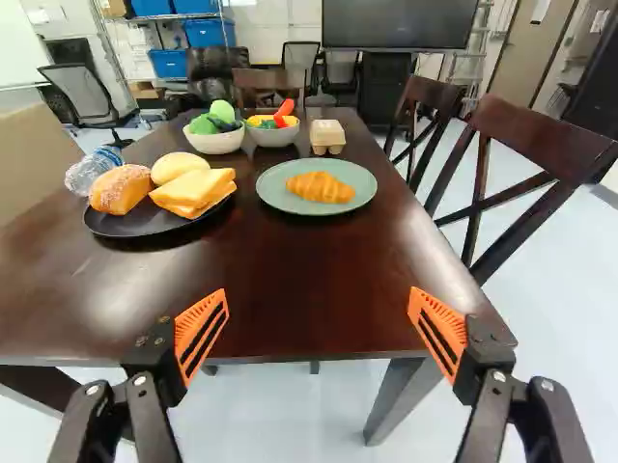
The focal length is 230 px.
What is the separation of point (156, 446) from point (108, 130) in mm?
4488

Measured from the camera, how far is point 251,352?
0.23 meters

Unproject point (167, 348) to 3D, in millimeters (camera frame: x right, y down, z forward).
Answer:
(-74, 53, 113)

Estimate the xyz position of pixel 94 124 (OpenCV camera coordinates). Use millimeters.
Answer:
(-2236, -1165, 2239)

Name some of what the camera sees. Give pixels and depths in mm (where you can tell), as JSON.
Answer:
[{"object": "black plate", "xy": [146, 226], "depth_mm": 392}, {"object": "pale bun", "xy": [177, 168], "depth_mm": 462}, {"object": "speckled roll", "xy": [120, 189], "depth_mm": 401}, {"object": "clear bottle", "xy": [89, 172]}, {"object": "croissant", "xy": [321, 185], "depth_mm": 438}, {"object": "small pale carton", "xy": [326, 133], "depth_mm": 617}]

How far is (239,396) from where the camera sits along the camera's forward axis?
80.8cm

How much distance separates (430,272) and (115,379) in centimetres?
110.9

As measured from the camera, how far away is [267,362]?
238 millimetres

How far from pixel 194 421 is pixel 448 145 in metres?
3.38

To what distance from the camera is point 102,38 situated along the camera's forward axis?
3144 millimetres

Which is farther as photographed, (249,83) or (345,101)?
(345,101)

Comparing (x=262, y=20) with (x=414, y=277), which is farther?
(x=262, y=20)

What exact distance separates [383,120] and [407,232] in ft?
10.85

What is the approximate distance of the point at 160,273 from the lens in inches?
12.50

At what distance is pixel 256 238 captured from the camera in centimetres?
37.4

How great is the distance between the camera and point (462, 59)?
3.46m

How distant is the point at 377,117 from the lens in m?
3.14

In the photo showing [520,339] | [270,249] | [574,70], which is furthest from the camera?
[574,70]
